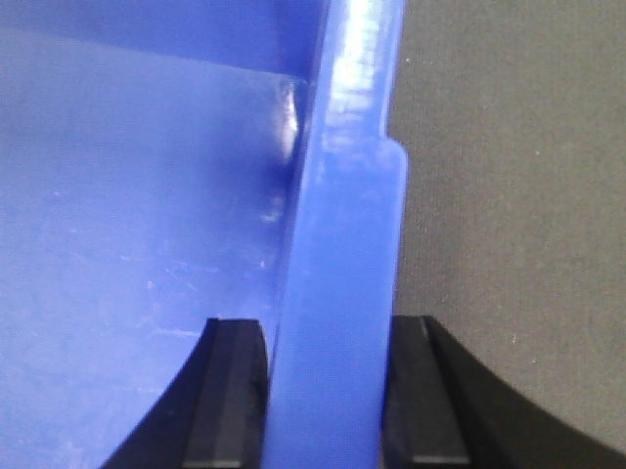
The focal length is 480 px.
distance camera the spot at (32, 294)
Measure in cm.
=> approx. 25.9 cm
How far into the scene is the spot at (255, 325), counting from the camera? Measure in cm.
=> approx. 10.1 cm
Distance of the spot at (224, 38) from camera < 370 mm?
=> yes
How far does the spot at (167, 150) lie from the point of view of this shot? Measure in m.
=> approx. 0.273 m
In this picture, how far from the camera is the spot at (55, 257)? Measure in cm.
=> approx. 26.1 cm
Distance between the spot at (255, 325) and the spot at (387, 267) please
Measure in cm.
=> approx. 3.0 cm
